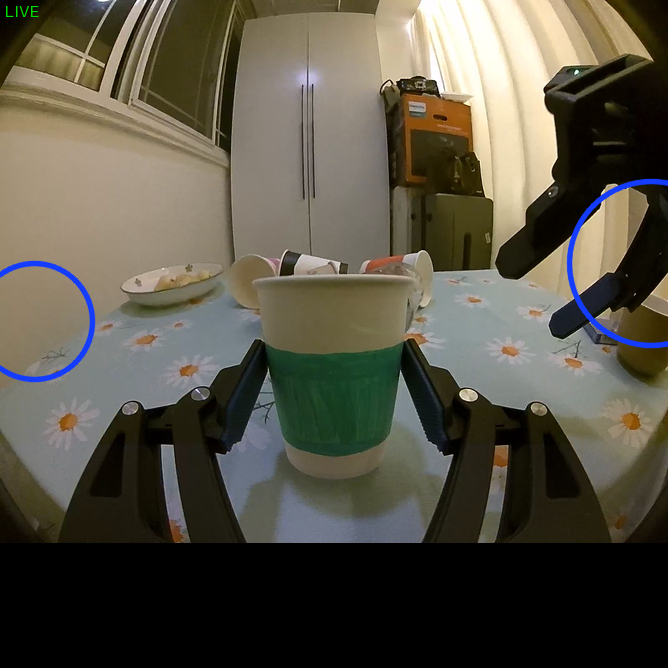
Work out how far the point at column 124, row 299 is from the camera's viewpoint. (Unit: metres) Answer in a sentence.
From the lens, the point at column 124, row 299 is about 0.59 m away.
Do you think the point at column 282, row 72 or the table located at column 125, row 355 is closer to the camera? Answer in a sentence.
Of the point at column 282, row 72 and the table located at column 125, row 355, nearest the camera position is the table located at column 125, row 355.
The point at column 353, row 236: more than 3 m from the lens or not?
no
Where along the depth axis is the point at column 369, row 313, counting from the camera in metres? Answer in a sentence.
The distance from the camera to the point at column 369, row 313 is 0.09 m.
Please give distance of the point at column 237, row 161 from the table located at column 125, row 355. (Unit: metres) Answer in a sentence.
The distance separating the point at column 237, row 161 and the table located at column 125, row 355 is roughly 1.54 m.
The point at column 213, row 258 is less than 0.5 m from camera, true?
no
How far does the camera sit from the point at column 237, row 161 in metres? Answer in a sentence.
The distance from the camera to the point at column 237, row 161 is 1.43 m.
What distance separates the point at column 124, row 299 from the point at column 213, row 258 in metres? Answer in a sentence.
Taking depth into account, the point at column 124, row 299 and the point at column 213, row 258 are 0.74 m apart.
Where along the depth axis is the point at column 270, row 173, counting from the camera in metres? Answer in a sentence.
The camera is separated from the point at column 270, row 173 by 1.47 m.
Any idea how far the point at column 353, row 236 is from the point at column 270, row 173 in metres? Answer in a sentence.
The distance of the point at column 353, row 236 from the point at column 270, row 173 is about 0.66 m.
